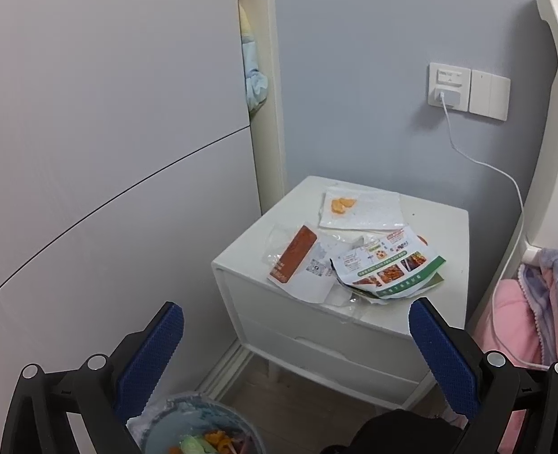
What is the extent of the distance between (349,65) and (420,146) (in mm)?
222

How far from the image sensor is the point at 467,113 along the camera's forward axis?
40.9 centimetres

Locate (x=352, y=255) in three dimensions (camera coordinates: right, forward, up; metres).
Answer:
(0.103, 0.382, -0.040)

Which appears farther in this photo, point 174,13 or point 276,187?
point 276,187

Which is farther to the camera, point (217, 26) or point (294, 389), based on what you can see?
point (294, 389)

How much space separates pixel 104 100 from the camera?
298 mm

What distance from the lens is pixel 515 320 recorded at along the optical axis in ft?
0.955

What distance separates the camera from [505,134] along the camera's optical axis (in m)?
0.382

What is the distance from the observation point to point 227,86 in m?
0.501

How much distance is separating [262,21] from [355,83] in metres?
0.246

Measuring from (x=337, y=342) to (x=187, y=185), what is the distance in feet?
1.210

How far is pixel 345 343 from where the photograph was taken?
364 millimetres

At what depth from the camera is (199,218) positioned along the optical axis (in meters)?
0.537

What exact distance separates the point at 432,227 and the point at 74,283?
599 millimetres

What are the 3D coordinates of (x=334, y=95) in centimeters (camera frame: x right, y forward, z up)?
(11.5, 53.4, 28.1)

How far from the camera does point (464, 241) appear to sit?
406 millimetres

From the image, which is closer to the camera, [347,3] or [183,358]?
[347,3]

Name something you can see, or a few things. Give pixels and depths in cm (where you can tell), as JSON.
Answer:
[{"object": "green-edged food flyer", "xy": [388, 268], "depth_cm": 36.4}, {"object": "lined trash bin", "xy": [203, 449], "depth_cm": 38.0}, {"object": "white nightstand", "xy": [437, 225], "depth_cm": 44.6}, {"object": "white wardrobe", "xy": [73, 158], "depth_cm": 28.7}, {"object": "charger cable", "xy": [478, 162]}, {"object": "wall socket", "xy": [449, 85], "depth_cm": 39.8}]
